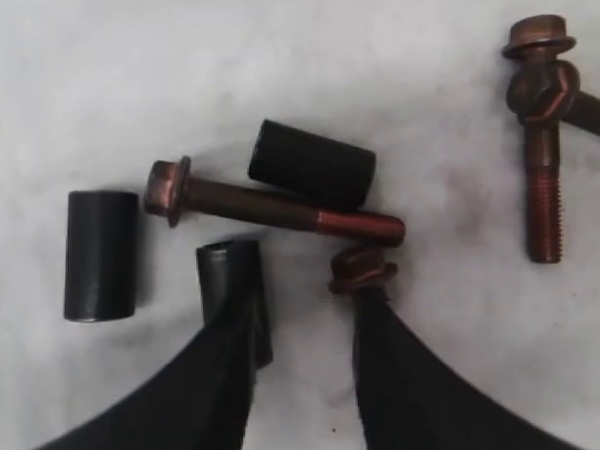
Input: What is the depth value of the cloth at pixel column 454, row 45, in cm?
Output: 15.6 cm
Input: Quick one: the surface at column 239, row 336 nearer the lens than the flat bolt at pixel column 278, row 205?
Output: yes
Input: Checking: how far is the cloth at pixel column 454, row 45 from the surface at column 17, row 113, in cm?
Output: 13.7 cm
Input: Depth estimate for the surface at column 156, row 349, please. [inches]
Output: 5.7 in
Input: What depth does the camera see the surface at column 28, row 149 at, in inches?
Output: 5.6 in
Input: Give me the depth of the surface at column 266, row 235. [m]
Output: 0.149 m
